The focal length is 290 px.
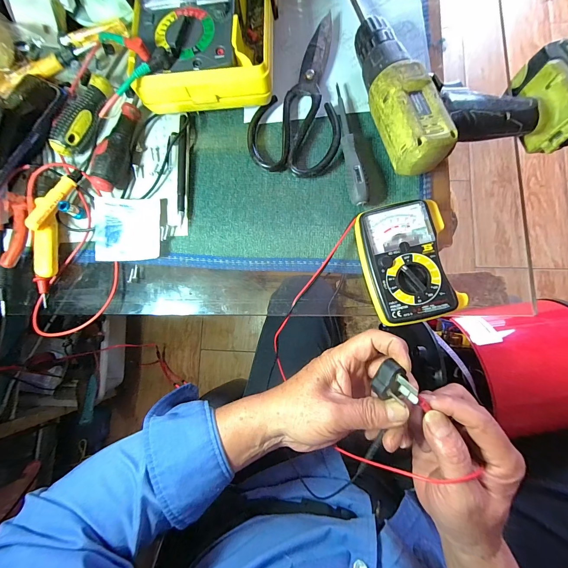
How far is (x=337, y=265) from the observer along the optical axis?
1.029 ft

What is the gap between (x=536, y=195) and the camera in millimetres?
958

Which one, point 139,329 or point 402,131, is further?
point 139,329

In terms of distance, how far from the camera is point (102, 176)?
0.311 meters

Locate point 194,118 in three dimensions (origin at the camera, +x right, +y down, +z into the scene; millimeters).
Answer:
(-109, -200, 347)

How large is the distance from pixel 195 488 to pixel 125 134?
1.235 ft

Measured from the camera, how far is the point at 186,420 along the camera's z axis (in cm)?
28.3

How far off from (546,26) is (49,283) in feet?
5.531

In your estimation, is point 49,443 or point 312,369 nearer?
point 312,369

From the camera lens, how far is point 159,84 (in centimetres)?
29.3

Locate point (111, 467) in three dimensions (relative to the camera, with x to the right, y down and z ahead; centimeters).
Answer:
(-16.2, 17.3, 27.0)

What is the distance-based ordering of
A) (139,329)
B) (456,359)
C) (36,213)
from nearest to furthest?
(36,213)
(456,359)
(139,329)

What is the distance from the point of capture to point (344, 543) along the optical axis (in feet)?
0.937

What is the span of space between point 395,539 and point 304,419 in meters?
0.173

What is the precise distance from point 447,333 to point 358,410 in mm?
273

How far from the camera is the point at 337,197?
1.053ft

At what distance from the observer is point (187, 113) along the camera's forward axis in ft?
1.109

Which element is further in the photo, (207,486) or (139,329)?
(139,329)

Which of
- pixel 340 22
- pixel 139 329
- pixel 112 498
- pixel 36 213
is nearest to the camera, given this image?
pixel 112 498

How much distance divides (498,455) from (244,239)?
0.998 feet

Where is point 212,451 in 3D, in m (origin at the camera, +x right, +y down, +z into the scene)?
(-0.067, 0.155, 0.267)

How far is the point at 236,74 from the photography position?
28.6 centimetres

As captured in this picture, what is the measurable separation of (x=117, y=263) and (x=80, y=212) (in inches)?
3.05
